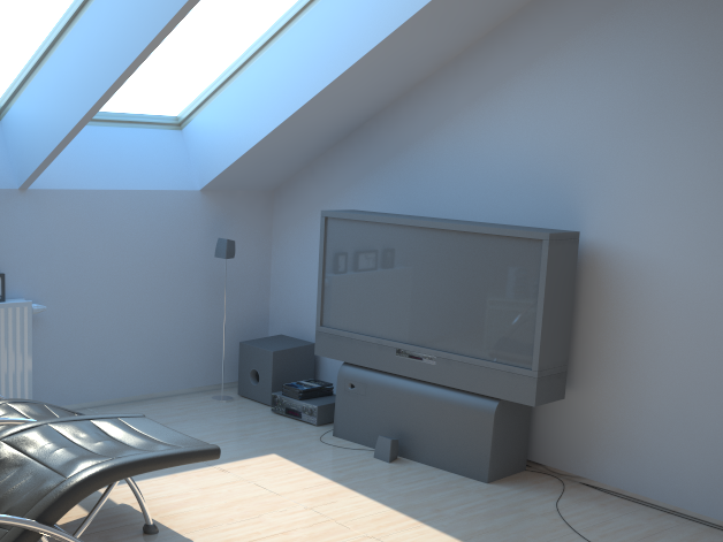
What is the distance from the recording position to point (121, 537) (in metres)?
4.66

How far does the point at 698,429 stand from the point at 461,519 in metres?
1.33

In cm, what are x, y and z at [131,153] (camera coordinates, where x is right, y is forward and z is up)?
(-161, 712, 82)

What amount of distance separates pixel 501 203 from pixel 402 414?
141cm

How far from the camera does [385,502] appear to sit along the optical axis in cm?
538

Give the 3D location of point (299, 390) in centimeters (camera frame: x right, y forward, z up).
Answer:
(-42, 690, -81)

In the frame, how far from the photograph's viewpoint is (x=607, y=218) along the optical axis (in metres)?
5.72

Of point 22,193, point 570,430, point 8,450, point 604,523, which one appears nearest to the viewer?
point 8,450

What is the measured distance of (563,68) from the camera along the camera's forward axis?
232 inches

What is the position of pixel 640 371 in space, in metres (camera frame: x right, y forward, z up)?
(1.51, 5.60, -0.55)

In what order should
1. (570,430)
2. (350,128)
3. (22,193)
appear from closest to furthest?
1. (570,430)
2. (22,193)
3. (350,128)

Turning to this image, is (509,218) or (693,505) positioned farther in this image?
(509,218)

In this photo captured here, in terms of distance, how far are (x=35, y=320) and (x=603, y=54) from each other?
3.86 m

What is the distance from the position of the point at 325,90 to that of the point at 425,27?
77 cm

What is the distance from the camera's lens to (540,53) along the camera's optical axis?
6.01 metres

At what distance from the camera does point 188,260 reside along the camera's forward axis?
7.37 m

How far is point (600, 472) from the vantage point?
5.81 meters

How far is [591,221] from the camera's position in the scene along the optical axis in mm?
5796

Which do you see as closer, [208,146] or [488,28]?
[488,28]

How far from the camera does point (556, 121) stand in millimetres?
5944

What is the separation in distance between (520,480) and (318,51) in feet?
9.39

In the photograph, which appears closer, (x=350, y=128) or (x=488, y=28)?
(x=488, y=28)

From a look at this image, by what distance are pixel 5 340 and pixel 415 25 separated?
3161 mm
